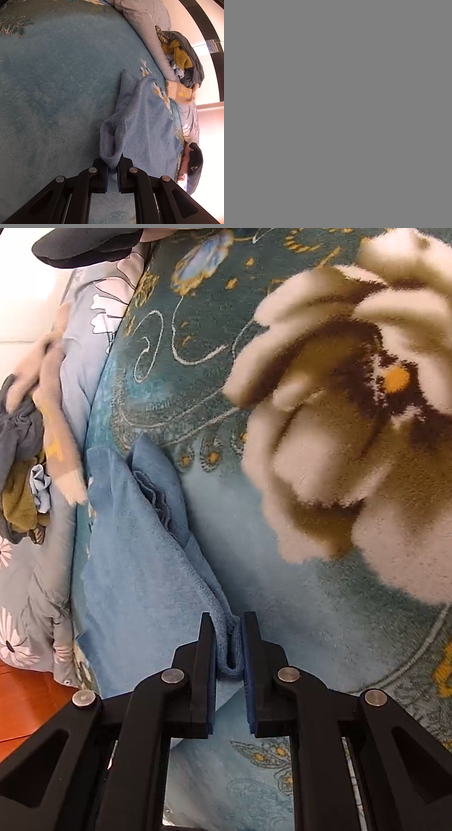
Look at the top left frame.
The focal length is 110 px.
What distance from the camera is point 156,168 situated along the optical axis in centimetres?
19.7

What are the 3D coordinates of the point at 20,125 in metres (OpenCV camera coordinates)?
(-0.082, 0.010, 0.068)

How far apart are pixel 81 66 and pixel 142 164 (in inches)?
7.22

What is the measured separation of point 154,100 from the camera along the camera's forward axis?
232 mm

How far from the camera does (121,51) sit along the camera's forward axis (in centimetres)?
20.7

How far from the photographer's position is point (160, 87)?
33.2 cm

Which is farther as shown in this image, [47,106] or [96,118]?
[96,118]

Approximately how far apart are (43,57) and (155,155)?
0.258 m

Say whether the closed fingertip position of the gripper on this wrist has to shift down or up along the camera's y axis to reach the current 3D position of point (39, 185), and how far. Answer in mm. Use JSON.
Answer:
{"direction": "down", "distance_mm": 24}

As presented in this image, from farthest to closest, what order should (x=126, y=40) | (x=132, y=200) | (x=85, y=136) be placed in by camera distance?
(x=126, y=40)
(x=132, y=200)
(x=85, y=136)

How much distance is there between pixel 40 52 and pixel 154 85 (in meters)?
0.299

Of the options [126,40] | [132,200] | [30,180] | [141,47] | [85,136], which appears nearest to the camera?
[30,180]

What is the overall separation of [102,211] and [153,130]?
181 mm

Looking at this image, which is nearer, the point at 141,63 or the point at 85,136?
the point at 85,136

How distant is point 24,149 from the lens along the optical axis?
6.5 cm

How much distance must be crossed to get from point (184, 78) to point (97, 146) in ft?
1.679

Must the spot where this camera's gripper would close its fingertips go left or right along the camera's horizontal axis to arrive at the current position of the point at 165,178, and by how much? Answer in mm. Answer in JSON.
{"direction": "right", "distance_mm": 42}

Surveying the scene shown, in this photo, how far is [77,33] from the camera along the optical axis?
0.433 feet

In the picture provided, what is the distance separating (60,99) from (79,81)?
0.036 m

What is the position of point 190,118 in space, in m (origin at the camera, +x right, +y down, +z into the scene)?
(0.483, 0.030, 0.522)

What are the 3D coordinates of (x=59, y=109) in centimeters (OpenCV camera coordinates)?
(-5.4, -0.3, 10.0)

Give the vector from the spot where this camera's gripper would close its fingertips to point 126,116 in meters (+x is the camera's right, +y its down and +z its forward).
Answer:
(0.020, -0.040, 0.001)

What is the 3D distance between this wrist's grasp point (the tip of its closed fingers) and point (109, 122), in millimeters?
33

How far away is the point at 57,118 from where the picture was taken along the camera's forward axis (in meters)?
0.096

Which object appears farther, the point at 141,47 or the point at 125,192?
the point at 141,47

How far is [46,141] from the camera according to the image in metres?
0.083

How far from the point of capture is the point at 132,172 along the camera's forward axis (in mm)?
71
